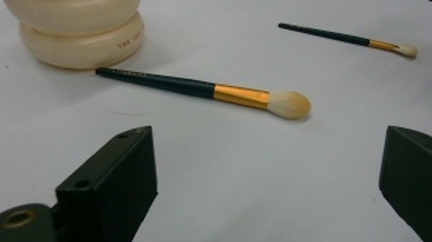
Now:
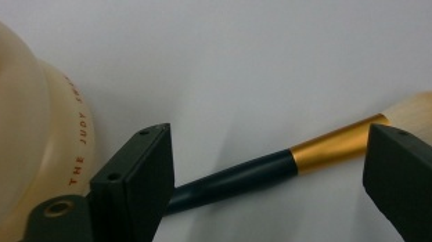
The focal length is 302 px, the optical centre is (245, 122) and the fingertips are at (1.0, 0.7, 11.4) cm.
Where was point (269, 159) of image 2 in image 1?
[196, 81]
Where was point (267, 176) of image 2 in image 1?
[192, 86]
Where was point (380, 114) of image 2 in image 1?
[268, 91]
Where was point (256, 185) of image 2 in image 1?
[179, 90]
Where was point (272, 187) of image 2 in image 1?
[191, 98]
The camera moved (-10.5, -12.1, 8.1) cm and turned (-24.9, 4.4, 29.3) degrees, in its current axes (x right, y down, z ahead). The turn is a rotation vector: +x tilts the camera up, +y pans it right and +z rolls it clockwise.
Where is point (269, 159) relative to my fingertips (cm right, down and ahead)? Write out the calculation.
Match in image 1: (196, 81)
Lens distortion: small
Corrected for the turn = (196, 81) rotated by (24.9, -4.4, -29.3) degrees = (110, -23)
Shift in y = -23 - 159 = -182 px
Pixels from centre = -23 - 122 = -145 px
Depth = (focal length * move down - pixels from centre * move ahead) / shift = (302 * (-12.1) - (-145) * 8.1) / (-182) = (-3654.2 - (-1174.5)) / (-182) = -2479.7 / (-182) = 13.6 cm
Right of the camera = (x - centre x) * depth / focal length = (269 - 245) * 13.6 / 302 = 1.1 cm
Down from the camera = (y - centre y) * depth / focal length = (159 - 122) * 13.6 / 302 = 1.7 cm
From the fingertips = (right, down, depth) - fingertips = (1.1, 1.7, 13.6) - (1.0, 0.7, 11.4) = (0.1, 1.0, 2.2) cm
Between the fingers? no
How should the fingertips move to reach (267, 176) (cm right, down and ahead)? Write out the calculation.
Match in image 1: (192, 86)
Lens distortion: small
Corrected for the turn = (192, 86) rotated by (24.9, -4.4, -29.3) degrees = (110, -15)
Shift in y = -15 - 176 = -191 px
Pixels from centre = -15 - 122 = -137 px
Depth = (focal length * move down - pixels from centre * move ahead) / shift = (302 * (-12.1) - (-137) * 8.1) / (-191) = (-3654.2 - (-1109.7)) / (-191) = -2544.5 / (-191) = 13.3 cm
Right of the camera = (x - centre x) * depth / focal length = (267 - 245) * 13.3 / 302 = 1.0 cm
Down from the camera = (y - centre y) * depth / focal length = (176 - 122) * 13.3 / 302 = 2.4 cm
From the fingertips = (right, down, depth) - fingertips = (1.0, 2.4, 13.3) - (1.0, 0.7, 11.4) = (0.0, 1.7, 1.9) cm
Between the fingers? no
